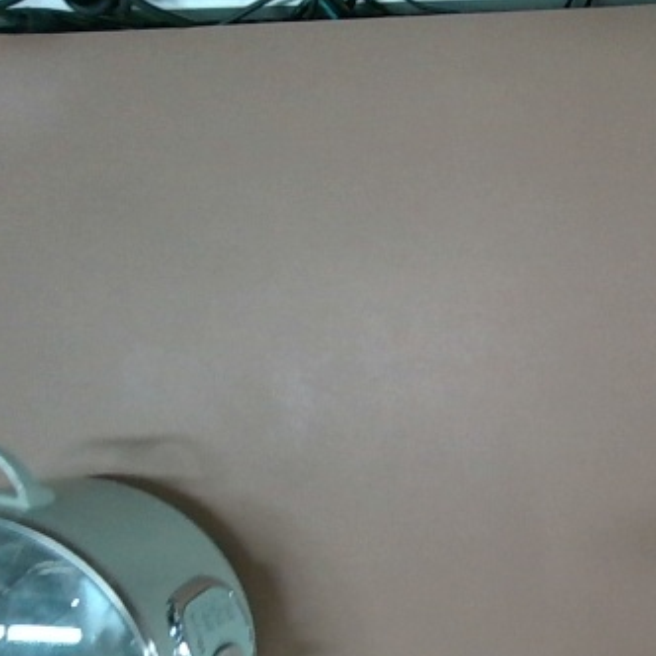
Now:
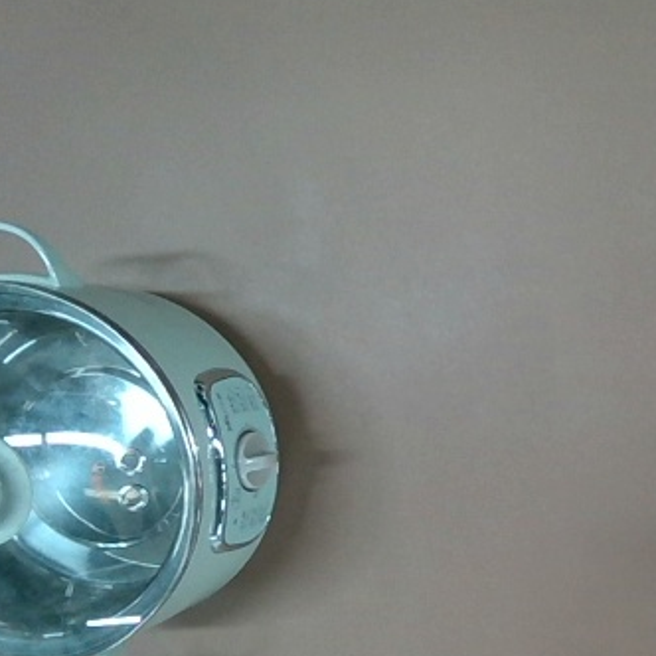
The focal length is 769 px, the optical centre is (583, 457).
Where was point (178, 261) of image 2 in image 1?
[158, 443]
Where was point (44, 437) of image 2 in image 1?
[7, 630]
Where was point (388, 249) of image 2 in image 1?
[375, 438]
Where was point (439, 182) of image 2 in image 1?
[431, 373]
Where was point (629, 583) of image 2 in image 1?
out of view
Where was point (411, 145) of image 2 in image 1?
[403, 334]
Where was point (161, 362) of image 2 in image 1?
[129, 587]
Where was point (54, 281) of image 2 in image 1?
[22, 501]
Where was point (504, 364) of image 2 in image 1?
[493, 558]
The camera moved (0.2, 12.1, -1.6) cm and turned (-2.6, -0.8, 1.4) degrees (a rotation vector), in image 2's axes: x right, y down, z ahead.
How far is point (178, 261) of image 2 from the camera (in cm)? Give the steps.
Match in image 1: (158, 443)
Lens distortion: small
With the camera's turn undone = (158, 443) rotated by (2.6, 0.8, -1.4) degrees = (171, 418)
Shift in y = 418 − 261 = 157 px
Pixels from centre = 418 − 457 = -39 px
Depth = (focal length × move down − pixels from centre × move ahead) ÷ shift = (769 × 12.1 − (-39) × (-1.6)) ÷ 157 = (9304.9 − 62.4) ÷ 157 = 9242.5 ÷ 157 = 58.9 cm
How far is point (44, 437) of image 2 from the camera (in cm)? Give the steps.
Match in image 1: (7, 630)
Lens distortion: too large to triangulate
Depth by eye ≈ 54.3 cm
